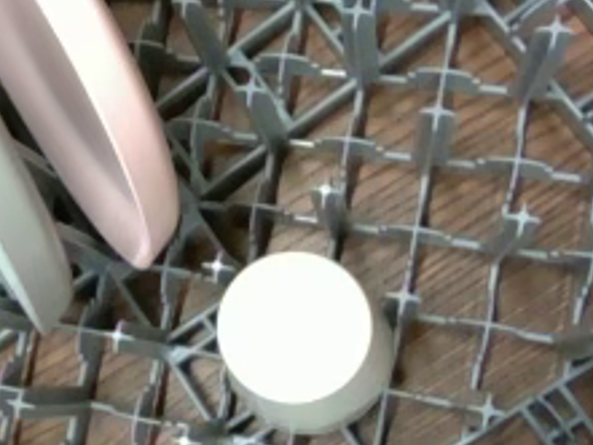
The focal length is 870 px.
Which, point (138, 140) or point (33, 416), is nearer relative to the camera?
point (138, 140)

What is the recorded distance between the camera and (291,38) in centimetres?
45.7

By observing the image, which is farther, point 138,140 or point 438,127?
point 438,127

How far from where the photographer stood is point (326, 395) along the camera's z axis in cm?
32.6

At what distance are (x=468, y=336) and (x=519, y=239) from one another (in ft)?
0.164

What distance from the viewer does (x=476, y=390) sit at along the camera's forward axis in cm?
41.9

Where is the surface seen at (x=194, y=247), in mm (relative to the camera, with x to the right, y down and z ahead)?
(-53, 13, 443)

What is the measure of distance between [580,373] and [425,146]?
4.83 inches

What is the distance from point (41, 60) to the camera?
39.5cm

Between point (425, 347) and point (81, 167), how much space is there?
18.4cm

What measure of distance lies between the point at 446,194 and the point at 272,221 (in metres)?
0.083

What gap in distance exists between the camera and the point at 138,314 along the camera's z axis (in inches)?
17.34

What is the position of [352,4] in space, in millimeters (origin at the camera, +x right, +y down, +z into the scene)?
(25, -108, 458)

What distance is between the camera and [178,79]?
0.466m

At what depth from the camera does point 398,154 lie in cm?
44.2

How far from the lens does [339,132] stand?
1.477 ft

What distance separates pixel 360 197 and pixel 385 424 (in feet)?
0.363

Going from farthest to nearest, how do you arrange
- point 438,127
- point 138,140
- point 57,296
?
point 438,127 → point 57,296 → point 138,140

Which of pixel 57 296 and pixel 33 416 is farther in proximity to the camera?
pixel 33 416

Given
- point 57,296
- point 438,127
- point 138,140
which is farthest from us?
point 438,127

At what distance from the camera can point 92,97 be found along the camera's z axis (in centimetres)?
27.6

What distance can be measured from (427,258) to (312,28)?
0.429ft

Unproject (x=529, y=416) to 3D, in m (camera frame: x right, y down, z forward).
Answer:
(0.102, 0.088, 0.413)
